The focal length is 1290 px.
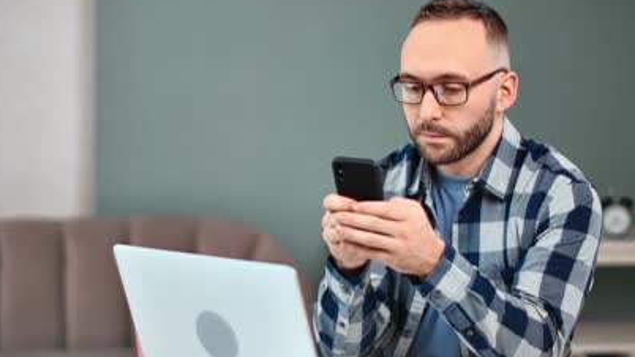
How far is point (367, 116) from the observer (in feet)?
15.8

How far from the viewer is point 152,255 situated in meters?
2.01

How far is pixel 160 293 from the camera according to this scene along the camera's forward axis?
202cm

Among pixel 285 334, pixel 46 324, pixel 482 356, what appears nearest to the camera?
pixel 285 334

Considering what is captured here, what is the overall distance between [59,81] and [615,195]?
210cm

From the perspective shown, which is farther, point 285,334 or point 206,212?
point 206,212

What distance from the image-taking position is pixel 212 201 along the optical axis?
4.74 m

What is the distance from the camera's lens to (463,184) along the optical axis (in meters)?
2.62

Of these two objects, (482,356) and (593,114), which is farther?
(593,114)

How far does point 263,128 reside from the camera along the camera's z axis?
477 centimetres

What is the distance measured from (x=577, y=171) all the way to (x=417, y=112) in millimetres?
334

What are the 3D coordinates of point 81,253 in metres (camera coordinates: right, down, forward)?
(-0.81, 0.26, 4.43)

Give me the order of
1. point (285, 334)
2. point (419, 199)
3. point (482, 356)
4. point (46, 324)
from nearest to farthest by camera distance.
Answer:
point (285, 334)
point (482, 356)
point (419, 199)
point (46, 324)

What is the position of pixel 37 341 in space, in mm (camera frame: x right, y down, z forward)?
(-954, 556, 4365)

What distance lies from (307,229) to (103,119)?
854mm

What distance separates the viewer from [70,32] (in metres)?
4.61

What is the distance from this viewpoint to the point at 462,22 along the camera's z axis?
2455 mm

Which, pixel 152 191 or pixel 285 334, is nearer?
pixel 285 334

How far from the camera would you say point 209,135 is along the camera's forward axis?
474 centimetres

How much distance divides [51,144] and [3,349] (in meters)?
0.77

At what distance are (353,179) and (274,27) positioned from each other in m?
2.71

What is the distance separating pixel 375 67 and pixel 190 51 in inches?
27.0

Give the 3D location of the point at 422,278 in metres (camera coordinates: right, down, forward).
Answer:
(0.17, 0.17, 2.14)
